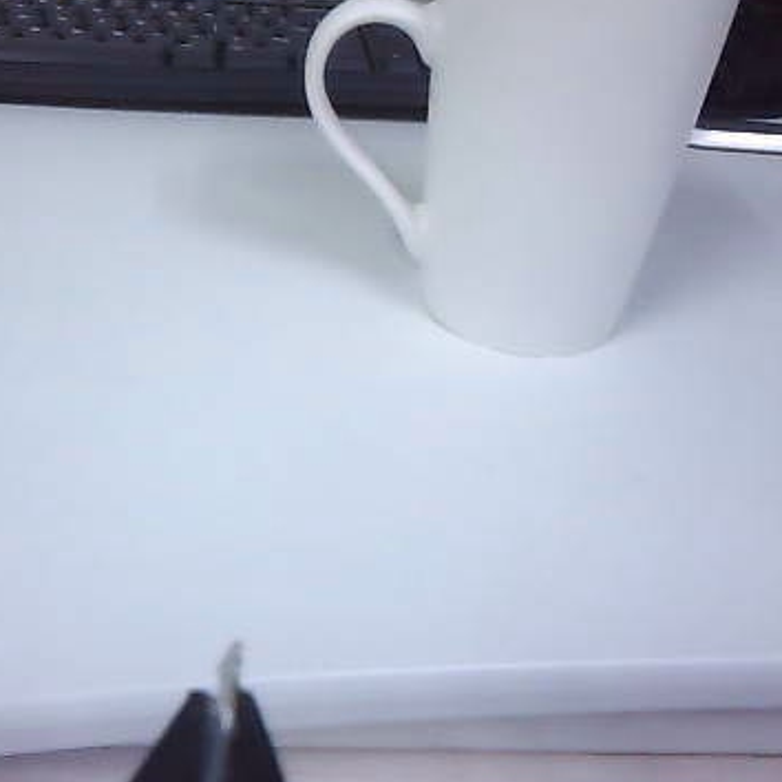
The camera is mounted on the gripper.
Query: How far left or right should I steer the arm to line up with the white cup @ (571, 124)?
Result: Close to 7.5 cm to the right.
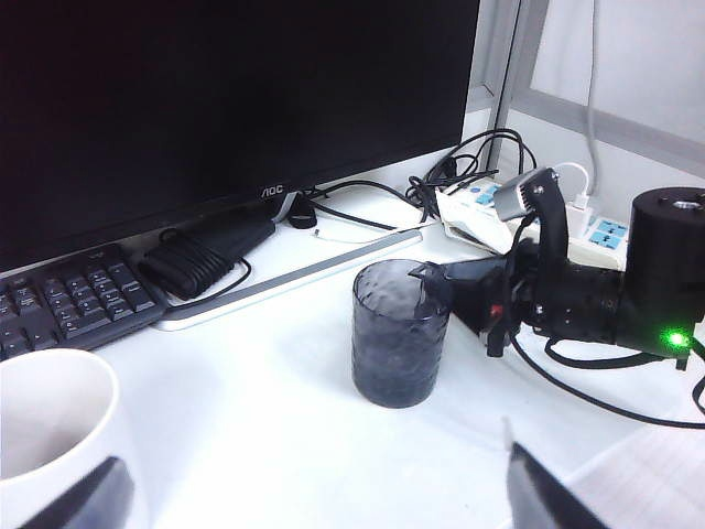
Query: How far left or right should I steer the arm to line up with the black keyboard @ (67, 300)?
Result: Close to 26.0 cm to the left.
